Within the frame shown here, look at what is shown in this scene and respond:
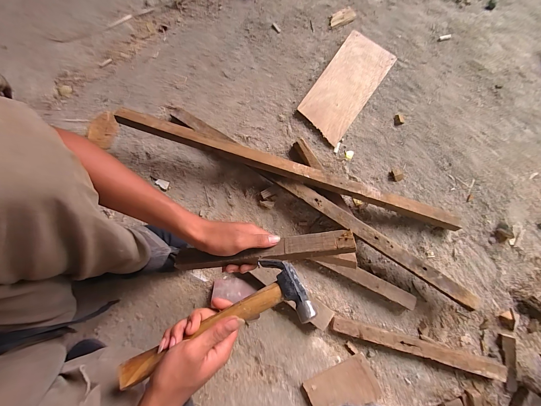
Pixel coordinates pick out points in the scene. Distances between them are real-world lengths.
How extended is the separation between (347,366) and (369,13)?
0.873m

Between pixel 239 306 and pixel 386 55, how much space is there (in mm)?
681

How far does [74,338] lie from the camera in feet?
1.594

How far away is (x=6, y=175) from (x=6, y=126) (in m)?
0.029

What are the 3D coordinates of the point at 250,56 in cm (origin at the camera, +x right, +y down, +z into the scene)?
(-5.3, -38.7, 62.8)

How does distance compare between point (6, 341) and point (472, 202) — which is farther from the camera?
point (472, 202)

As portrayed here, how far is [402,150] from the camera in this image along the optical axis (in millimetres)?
575

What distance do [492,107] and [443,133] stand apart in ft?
0.490

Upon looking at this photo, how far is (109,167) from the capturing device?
13.07 inches

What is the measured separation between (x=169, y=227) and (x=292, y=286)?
18.8cm

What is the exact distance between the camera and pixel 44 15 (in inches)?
25.06

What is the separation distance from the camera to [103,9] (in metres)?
0.626

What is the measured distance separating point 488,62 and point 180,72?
0.794 meters

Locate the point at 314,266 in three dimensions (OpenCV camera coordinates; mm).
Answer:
(97, 141, 525)

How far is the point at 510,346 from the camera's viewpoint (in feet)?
1.518

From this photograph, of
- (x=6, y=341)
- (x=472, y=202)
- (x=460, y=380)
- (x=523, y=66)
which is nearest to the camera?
(x=6, y=341)

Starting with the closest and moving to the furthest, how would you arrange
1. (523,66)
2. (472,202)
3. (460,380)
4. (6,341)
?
1. (6,341)
2. (460,380)
3. (472,202)
4. (523,66)

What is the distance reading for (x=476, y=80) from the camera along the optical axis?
0.602 metres

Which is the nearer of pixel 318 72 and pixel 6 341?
pixel 6 341

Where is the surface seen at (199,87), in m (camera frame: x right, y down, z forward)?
(-0.183, -0.297, 0.613)

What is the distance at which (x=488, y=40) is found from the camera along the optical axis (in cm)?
61.8

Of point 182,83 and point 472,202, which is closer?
point 472,202

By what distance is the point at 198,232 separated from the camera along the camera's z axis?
0.336 meters
